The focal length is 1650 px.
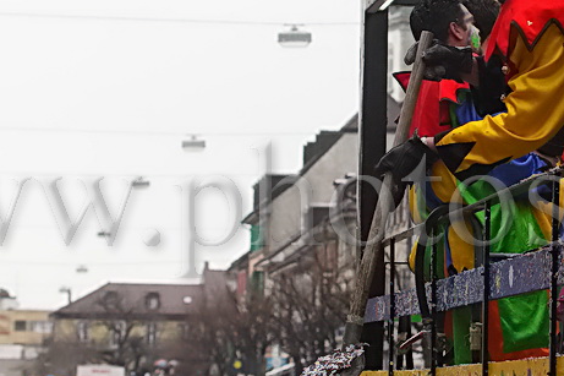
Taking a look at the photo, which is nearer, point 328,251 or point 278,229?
point 328,251

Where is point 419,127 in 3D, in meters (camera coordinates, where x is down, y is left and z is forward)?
(-0.27, -0.62, 7.41)

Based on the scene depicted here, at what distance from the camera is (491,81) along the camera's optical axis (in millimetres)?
6367

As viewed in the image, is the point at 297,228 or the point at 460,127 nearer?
the point at 460,127

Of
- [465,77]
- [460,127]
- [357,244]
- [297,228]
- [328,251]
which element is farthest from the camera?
[297,228]

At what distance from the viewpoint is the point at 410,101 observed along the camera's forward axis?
7.26 meters

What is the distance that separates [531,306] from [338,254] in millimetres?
41814

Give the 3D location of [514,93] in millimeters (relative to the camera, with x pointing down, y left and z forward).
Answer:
(-308, -758, 5358)

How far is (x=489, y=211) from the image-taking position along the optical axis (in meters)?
5.94

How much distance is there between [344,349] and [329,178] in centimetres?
7048

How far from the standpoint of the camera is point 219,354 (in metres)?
69.8

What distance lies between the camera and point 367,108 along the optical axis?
8.69m

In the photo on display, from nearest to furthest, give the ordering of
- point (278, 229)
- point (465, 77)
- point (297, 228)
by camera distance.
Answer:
1. point (465, 77)
2. point (297, 228)
3. point (278, 229)

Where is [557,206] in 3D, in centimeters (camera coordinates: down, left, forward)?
(6, -94, 558)

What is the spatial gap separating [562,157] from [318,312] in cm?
4070

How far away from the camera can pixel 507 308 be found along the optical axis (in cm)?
635

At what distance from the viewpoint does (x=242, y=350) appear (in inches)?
2422

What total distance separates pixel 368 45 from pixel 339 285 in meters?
37.8

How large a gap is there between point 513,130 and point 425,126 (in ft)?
6.83

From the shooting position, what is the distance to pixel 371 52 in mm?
8708

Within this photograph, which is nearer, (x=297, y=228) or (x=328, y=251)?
(x=328, y=251)

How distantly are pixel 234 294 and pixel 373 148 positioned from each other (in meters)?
60.4

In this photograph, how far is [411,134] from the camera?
7.45 m
